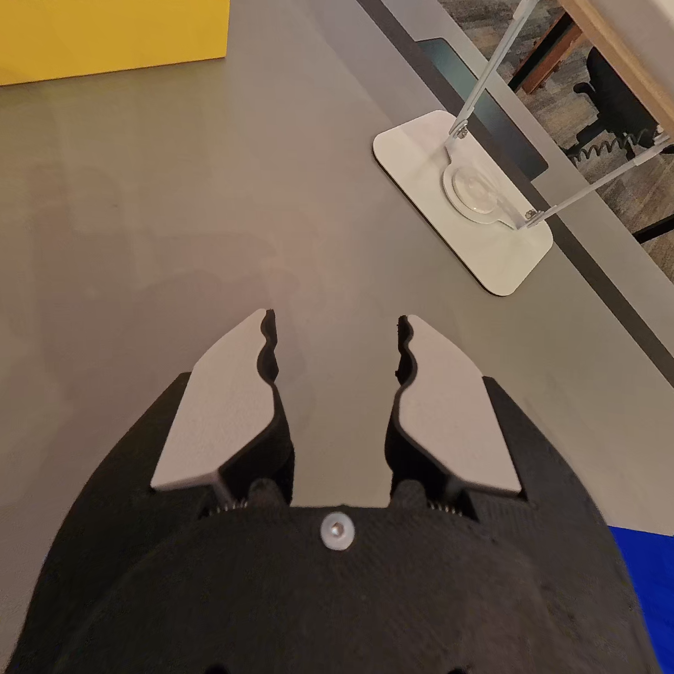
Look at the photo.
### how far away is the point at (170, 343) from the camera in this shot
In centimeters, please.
18.8 cm

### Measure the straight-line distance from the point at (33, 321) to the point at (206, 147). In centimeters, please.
18.1 cm

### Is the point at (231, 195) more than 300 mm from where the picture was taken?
no

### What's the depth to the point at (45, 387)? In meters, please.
0.160 m

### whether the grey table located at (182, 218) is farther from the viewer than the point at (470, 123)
no

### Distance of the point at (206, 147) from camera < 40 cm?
yes

